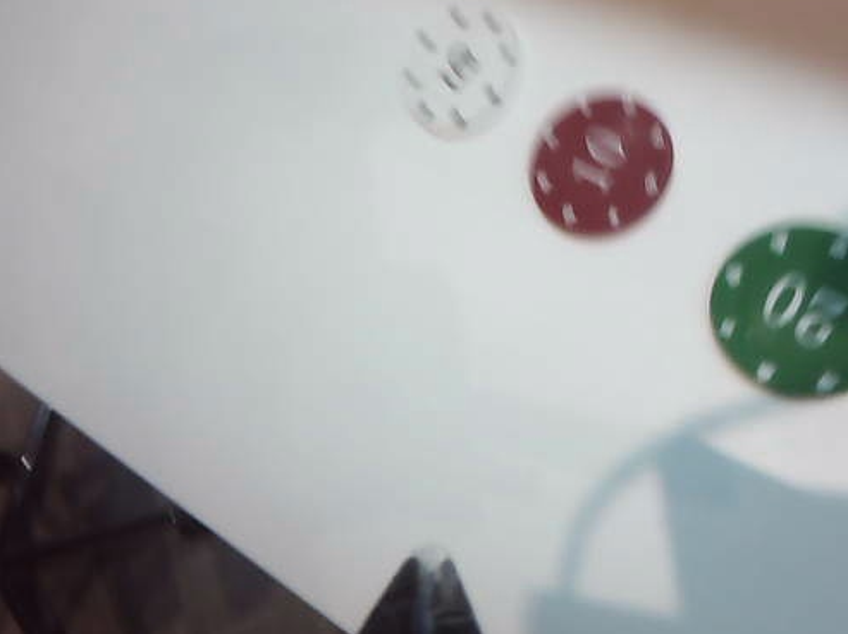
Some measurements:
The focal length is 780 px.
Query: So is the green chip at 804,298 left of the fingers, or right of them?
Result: Hmm, right.
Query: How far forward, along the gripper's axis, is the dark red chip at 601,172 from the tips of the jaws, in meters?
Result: Approximately 0.123 meters.
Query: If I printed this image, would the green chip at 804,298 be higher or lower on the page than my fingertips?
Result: In the image, the green chip at 804,298 appears higher than the fingertips.
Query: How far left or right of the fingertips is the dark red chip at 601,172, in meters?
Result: 0.032 meters right, approximately.
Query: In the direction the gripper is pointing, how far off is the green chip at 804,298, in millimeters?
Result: 82 millimeters.
